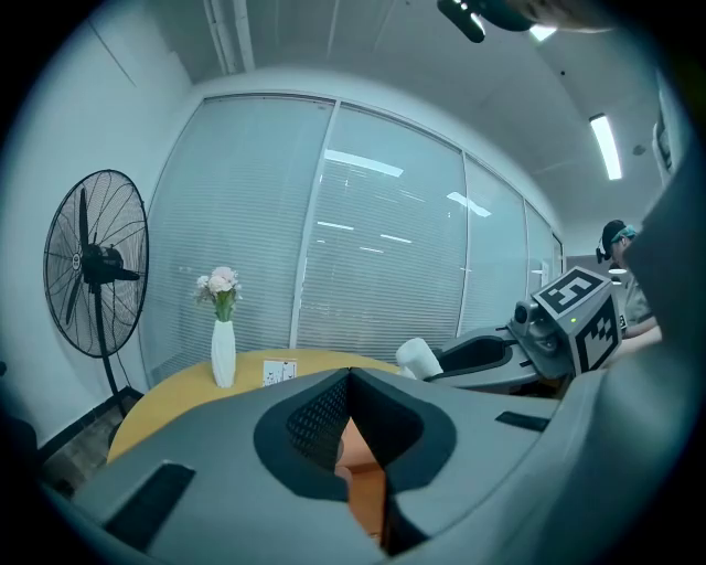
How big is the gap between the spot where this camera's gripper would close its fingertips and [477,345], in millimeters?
152

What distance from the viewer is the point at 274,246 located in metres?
0.837

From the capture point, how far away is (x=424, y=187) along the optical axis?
105.8cm

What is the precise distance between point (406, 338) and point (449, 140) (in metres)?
1.750

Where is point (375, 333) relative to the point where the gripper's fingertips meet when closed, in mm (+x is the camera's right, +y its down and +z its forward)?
(121, 259, 862)

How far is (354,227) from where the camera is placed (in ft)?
3.063

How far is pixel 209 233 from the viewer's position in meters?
0.747

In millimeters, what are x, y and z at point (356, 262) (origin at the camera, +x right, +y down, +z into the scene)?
(16, -113, 938)

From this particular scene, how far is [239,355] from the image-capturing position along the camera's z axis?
617 millimetres

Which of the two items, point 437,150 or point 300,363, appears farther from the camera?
point 437,150

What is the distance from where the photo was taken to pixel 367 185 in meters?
0.953

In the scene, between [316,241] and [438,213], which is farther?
[438,213]

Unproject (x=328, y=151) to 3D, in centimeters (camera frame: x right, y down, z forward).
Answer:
(-16.3, -82.3, 88.9)

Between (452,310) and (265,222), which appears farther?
(452,310)

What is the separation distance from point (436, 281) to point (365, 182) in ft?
2.633

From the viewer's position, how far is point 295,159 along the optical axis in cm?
85.0

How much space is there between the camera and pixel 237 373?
491 mm

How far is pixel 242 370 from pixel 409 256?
1052mm

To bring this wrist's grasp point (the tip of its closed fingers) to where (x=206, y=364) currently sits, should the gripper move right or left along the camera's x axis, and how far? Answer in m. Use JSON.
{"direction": "left", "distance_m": 0.574}

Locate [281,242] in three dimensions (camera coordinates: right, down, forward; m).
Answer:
(-0.389, -0.215, 0.845)

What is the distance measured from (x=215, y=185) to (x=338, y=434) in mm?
1245

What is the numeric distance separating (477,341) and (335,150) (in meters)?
1.200

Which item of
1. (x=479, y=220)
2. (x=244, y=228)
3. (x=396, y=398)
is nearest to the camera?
(x=396, y=398)

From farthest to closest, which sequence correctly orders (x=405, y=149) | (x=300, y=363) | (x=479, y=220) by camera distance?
(x=479, y=220), (x=405, y=149), (x=300, y=363)

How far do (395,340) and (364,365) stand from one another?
0.335m

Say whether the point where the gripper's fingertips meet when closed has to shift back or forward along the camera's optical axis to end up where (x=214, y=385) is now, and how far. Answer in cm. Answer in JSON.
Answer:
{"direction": "forward", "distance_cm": 28.2}

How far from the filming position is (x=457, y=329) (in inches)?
45.00
